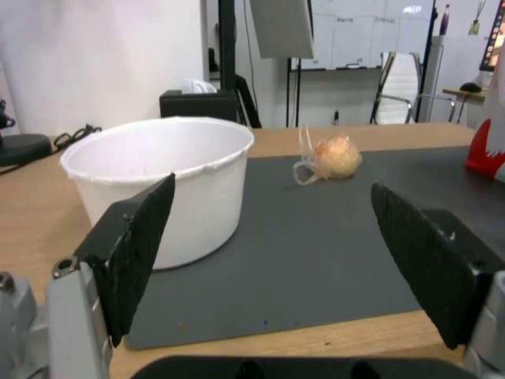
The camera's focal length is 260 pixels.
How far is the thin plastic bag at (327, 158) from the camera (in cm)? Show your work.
Real span ≈ 11.8 cm
Edge pixels: (300, 154), (360, 164)
Apparent span = √((360 − 300)² + (164 − 154)²) = 61 px
Distance from the camera = focal length × real span ÷ apparent span = 260 × 11.8 ÷ 61 = 50.3 cm
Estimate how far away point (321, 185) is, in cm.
47.0
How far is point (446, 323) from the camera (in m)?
0.083
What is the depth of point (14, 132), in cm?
72.1
